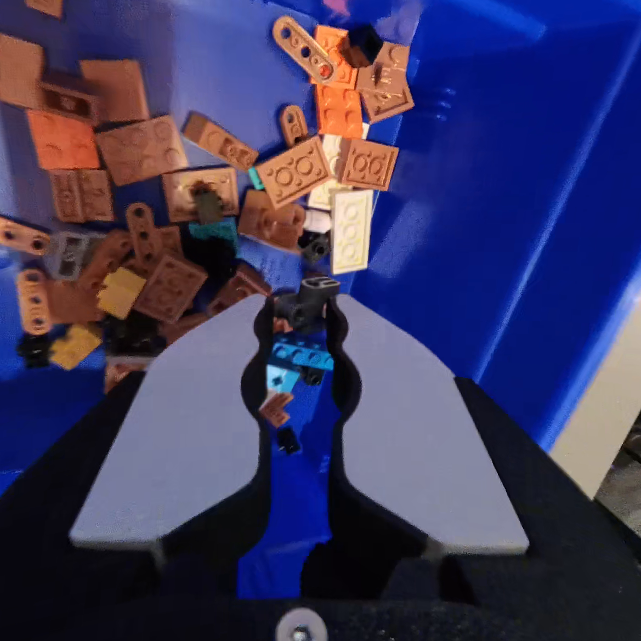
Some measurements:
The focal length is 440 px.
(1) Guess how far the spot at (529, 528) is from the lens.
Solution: Roughly 2.7 inches.
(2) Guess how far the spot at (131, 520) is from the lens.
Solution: Roughly 2.5 inches.
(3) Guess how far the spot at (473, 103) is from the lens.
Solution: Roughly 5.6 inches.
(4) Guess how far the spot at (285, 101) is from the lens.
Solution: Roughly 6.1 inches.
